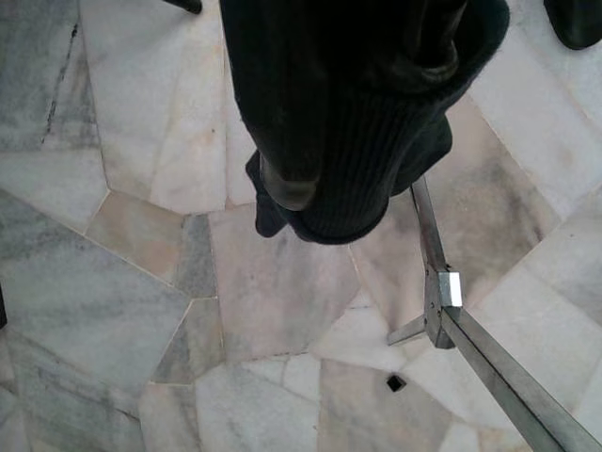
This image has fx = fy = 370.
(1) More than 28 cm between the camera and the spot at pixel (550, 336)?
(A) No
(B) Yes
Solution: (B)
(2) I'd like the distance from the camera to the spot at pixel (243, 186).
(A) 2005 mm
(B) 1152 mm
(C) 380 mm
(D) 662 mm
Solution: (D)
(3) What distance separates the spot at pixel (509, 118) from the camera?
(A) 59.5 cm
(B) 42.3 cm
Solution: (A)
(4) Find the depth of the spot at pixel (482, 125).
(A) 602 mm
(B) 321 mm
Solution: (A)
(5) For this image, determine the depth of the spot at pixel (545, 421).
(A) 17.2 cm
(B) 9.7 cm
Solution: (A)
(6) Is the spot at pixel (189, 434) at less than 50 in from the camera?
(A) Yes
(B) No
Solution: (A)
